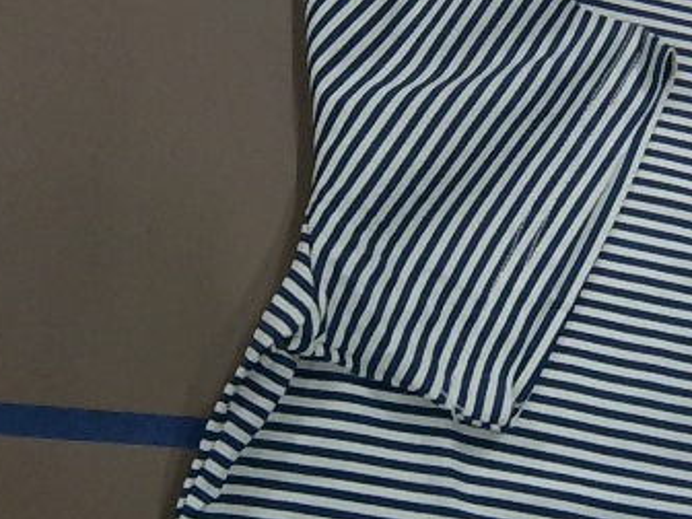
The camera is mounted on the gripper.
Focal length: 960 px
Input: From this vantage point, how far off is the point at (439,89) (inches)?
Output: I'd estimate 13.4 inches.
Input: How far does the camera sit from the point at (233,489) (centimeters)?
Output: The camera is 30.2 centimeters from the point at (233,489).
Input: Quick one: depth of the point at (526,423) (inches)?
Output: About 12.5 inches.
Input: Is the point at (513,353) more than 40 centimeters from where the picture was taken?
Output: no
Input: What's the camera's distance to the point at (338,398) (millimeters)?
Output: The depth is 314 millimeters.
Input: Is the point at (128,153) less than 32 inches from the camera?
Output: yes
